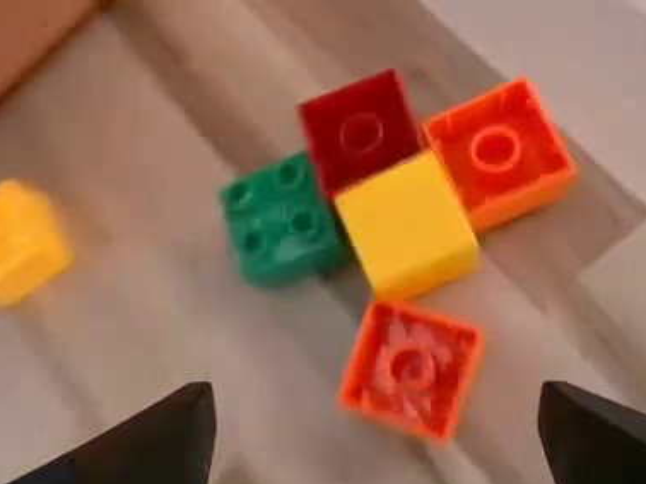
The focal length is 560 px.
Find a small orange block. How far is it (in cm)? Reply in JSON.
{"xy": [417, 351], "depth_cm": 15.0}
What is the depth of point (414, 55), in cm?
18.8
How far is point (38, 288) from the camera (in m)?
0.21
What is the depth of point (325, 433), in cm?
17.4
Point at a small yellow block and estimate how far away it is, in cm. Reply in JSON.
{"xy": [402, 214], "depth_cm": 14.8}
